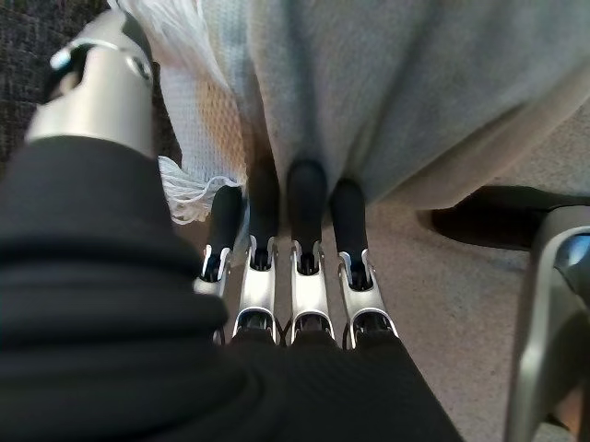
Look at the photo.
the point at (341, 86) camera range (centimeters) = 10
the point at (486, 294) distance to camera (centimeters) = 37
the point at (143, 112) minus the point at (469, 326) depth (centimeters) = -32
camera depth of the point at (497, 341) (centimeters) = 37
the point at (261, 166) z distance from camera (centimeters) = 12
